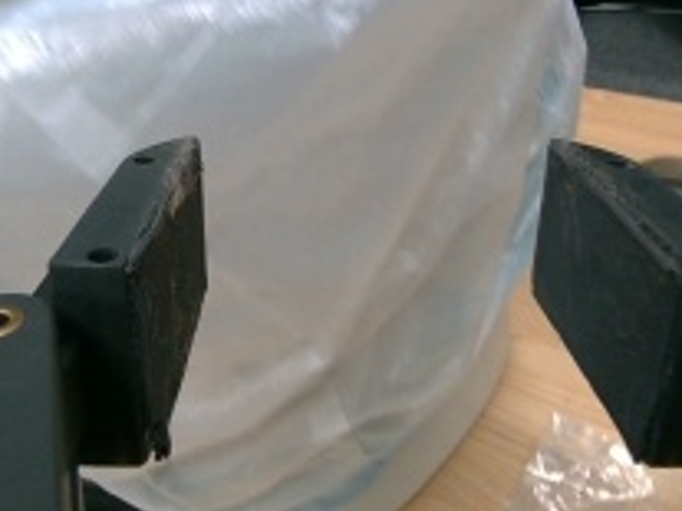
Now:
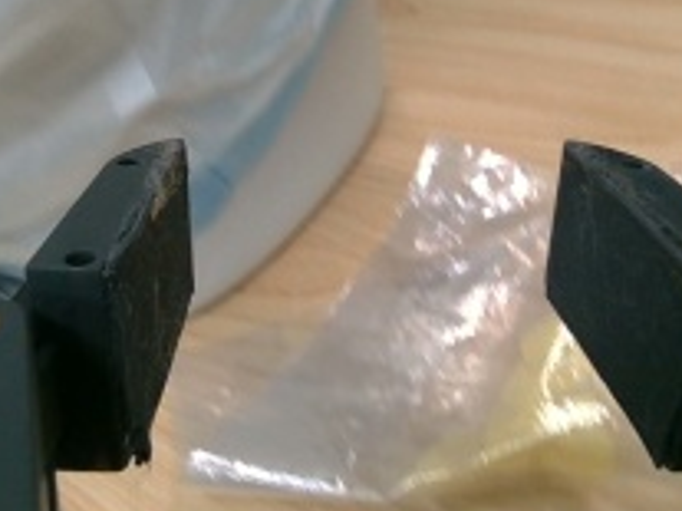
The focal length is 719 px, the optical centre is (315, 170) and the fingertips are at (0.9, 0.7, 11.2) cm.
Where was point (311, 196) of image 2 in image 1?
[443, 453]
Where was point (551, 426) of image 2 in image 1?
out of view
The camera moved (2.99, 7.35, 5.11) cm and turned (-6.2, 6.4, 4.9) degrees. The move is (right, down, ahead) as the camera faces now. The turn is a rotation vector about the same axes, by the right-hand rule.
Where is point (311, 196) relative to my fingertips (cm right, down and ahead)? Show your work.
Match in image 1: (443, 453)
Lens distortion: small
Corrected for the turn = (443, 453) rotated by (6.2, -6.4, -4.9) degrees = (378, 355)
Disparity in y = 355 - 196 = 159 px
Pixels from centre = 355 - 170 = 185 px
Depth = (focal length * move down - pixels from centre * move ahead) / disparity = (719 * 7.35 - 185 * 5.11) / 159 = (5284.65 - 945.35) / 159 = 4339.3 / 159 = 27.3 cm
Right of the camera = (x - centre x) * depth / focal length = (311 - 315) * 27.3 / 719 = -0.2 cm
Down from the camera = (y - centre y) * depth / focal length = (196 - 170) * 27.3 / 719 = 1.0 cm
From the fingertips = (right, down, depth) - fingertips = (-0.2, 1.0, 27.3) - (0.9, 0.7, 11.2) = (-1.1, 0.3, 16.1) cm
Between the fingers? no
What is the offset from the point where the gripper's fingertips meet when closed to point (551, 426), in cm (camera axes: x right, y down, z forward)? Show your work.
Match in image 1: out of view, so can't triangulate
Depth by eye ~ 17.8 cm
Right of the camera = (x - centre x) * depth / focal length = (551 - 315) * 17.8 / 719 = 5.8 cm
Down from the camera = (y - centre y) * depth / focal length = (426 - 170) * 17.8 / 719 = 6.3 cm
From the fingertips = (right, down, depth) - fingertips = (5.8, 6.3, 17.8) - (0.9, 0.7, 11.2) = (4.9, 5.6, 6.6) cm
Between the fingers? no
